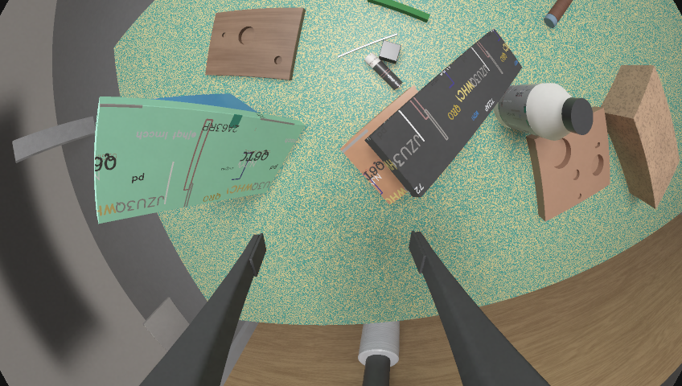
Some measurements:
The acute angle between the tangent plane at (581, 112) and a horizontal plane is 0 degrees.
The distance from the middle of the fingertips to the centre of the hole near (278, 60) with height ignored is 17.1 cm.
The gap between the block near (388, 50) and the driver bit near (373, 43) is 0.4 cm.
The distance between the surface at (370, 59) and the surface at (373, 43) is 2.6 cm.
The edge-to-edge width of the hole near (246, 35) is 2.7 cm.
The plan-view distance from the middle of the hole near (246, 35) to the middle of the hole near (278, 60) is 6.4 cm.
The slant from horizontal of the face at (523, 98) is 90 degrees.
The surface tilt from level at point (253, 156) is 68 degrees.
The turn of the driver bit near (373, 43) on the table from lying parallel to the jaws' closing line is 22 degrees.
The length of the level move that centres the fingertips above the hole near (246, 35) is 23.5 cm.
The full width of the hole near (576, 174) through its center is 1.6 cm.
